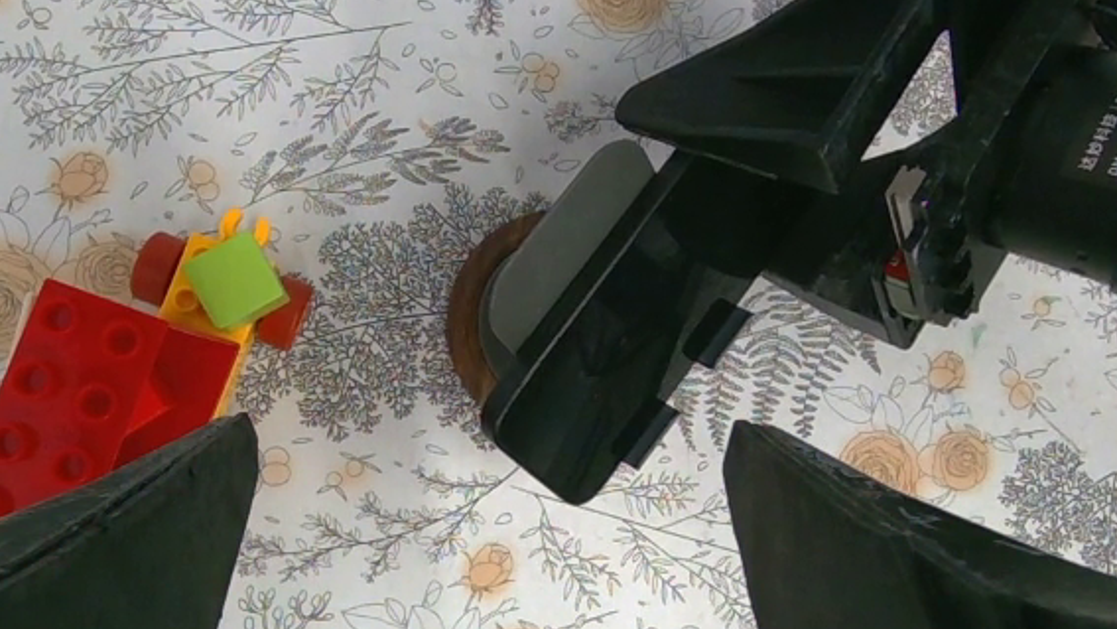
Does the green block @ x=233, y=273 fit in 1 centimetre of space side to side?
No
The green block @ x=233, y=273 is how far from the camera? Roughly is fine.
~28 centimetres
